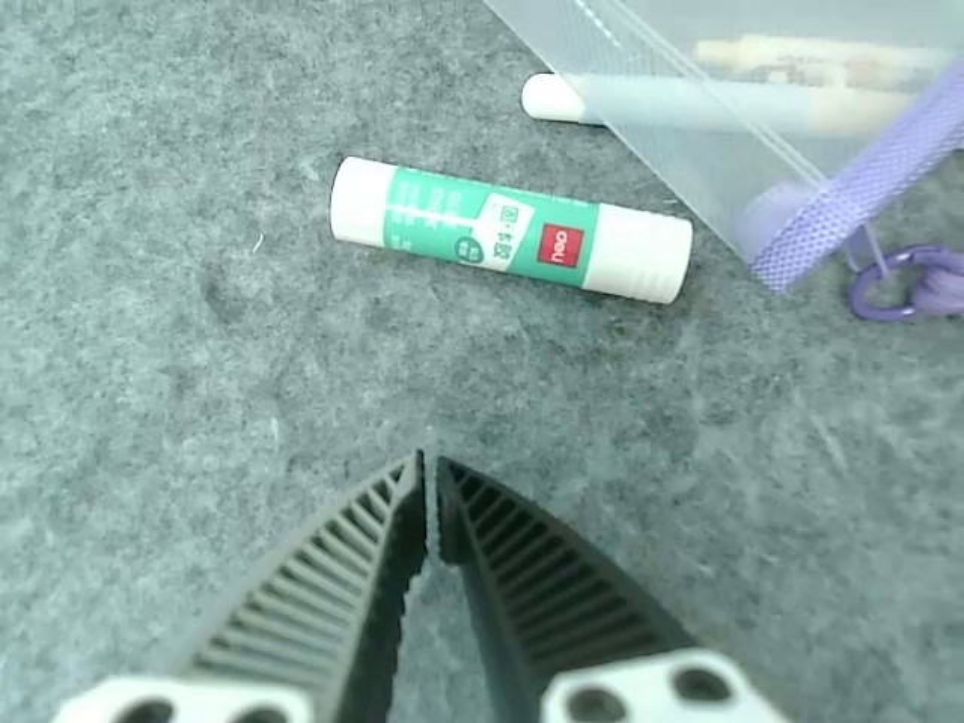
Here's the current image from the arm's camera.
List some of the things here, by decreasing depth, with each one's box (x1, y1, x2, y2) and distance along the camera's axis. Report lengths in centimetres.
white marker pen: [521, 74, 913, 137], 17.4 cm
green white glue stick: [330, 157, 693, 304], 14.9 cm

